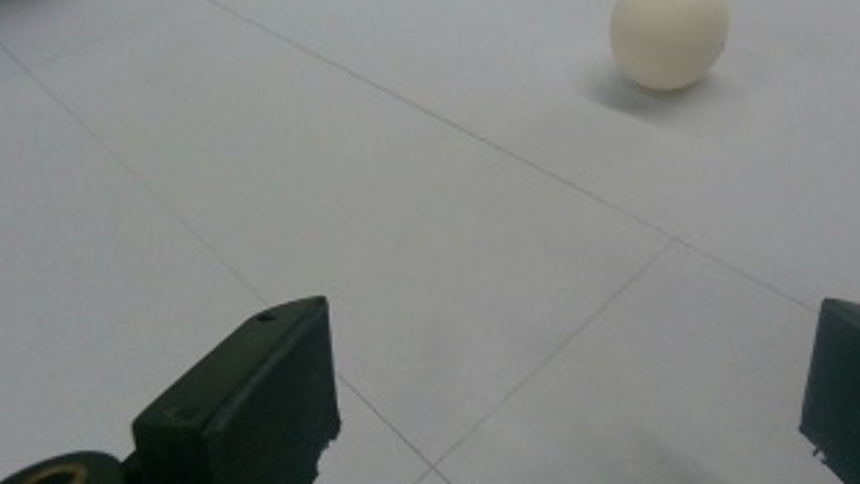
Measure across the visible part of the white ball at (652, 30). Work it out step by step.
Real span ≈ 3.8 cm
Opposite edges: (609, 30), (725, 30)
Span in the image = 725 − 609 = 116 px
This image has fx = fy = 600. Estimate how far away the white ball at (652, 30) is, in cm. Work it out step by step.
Distance from the camera = focal length × real span / span in the image = 600 × 3.8 / 116 = 19.7 cm
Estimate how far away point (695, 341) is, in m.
0.148
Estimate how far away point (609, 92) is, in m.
0.222
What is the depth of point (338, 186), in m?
0.202
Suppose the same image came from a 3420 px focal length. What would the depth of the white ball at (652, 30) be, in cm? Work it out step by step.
Distance from the camera = focal length × real span / span in the image = 3420 × 3.8 / 116 = 112.0 cm
